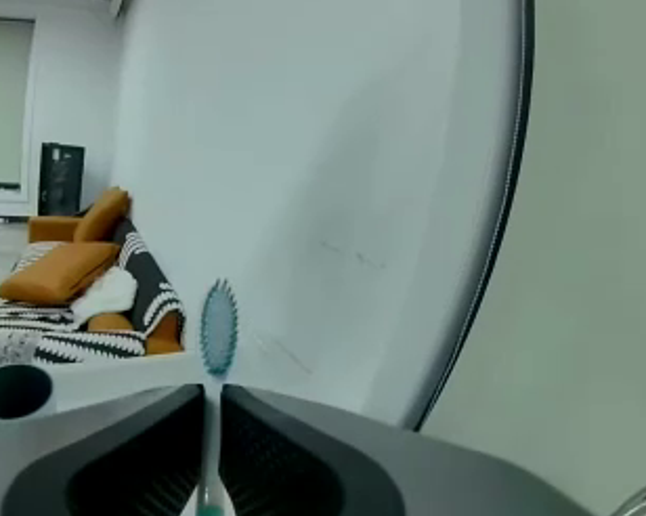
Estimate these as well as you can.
Q1. camera distance: the point at <219, 363> less than the point at <194, 53>?
A1. Yes.

Q2. How much distance separates the camera from the point at <55, 361>? Answer in mm.
A2. 616 millimetres.

Q3. how far away is the point at <317, 17> from the point at <194, 53>
Answer in mm.
A3. 671 millimetres.

Q4. what depth is the point at <426, 422> at
Answer in mm.
A4. 509 millimetres.

